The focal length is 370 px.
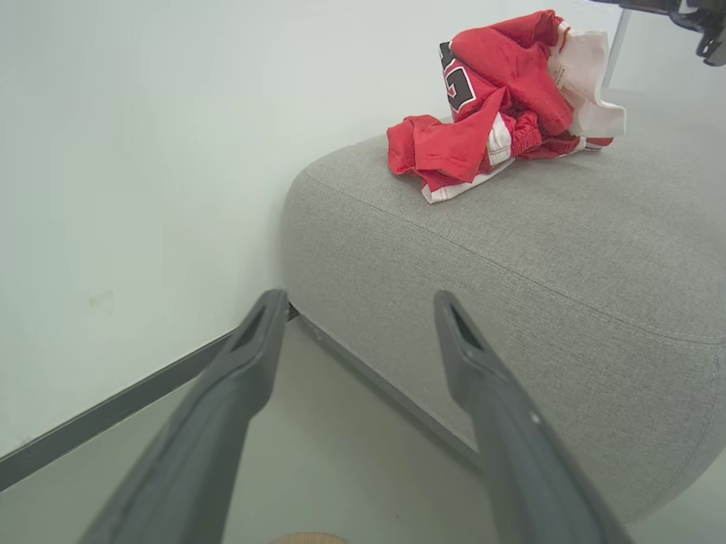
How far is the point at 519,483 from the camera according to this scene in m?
0.061

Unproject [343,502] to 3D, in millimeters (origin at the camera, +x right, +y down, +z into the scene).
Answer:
(-24, 303, 458)

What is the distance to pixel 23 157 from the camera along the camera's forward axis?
34.4cm

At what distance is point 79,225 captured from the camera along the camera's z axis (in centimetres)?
40.5

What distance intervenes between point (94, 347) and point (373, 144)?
1.584 feet

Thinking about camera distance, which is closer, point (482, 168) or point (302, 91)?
point (482, 168)

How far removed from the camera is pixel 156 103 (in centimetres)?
41.3

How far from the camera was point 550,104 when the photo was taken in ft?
1.335

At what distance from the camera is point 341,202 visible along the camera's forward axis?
1.500 ft

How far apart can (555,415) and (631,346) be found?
0.294 feet

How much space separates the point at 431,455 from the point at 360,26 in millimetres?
655

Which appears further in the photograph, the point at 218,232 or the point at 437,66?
the point at 437,66

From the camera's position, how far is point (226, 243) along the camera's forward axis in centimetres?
55.7

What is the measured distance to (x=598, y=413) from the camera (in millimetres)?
296

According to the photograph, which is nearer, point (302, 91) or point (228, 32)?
point (228, 32)

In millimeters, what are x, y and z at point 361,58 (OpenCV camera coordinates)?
(0, -345, 593)

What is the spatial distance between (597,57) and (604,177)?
0.131 metres
